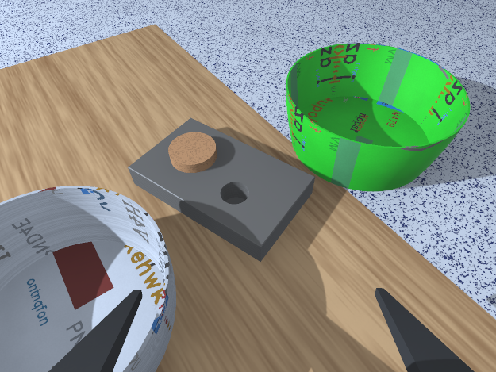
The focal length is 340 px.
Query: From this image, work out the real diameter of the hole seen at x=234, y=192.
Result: About 1.9 cm
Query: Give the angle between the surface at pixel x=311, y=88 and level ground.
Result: About 80 degrees
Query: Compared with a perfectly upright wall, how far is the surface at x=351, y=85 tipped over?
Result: About 11 degrees
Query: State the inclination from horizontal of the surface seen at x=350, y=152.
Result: About 84 degrees
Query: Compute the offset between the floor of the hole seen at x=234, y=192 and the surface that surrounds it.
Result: About 1.7 cm
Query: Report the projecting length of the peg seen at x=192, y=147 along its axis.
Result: About 0.8 cm
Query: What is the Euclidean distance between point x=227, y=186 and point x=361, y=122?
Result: About 13.9 cm
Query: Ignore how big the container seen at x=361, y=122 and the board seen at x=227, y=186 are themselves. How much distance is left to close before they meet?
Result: About 1.3 cm
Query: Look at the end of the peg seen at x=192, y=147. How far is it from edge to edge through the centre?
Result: About 3.4 cm
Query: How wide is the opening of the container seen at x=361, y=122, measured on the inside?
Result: About 12.7 cm
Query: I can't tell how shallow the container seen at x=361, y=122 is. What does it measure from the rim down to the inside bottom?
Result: About 4.7 cm
